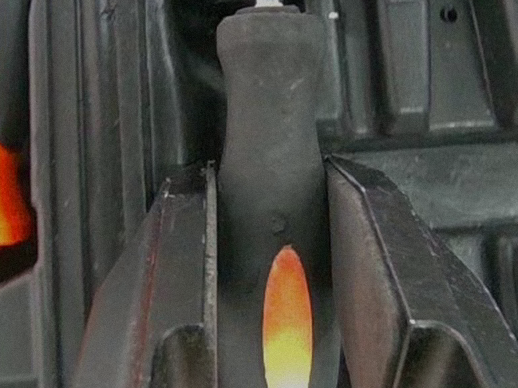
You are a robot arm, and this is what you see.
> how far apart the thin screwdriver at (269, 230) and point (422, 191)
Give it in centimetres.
3.1
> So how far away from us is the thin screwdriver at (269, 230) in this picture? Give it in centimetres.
9.8
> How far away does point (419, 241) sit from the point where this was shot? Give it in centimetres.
9.4
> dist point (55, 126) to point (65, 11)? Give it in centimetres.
2.1
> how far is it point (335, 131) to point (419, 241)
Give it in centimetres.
2.4
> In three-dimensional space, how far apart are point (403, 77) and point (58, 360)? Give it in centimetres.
7.8
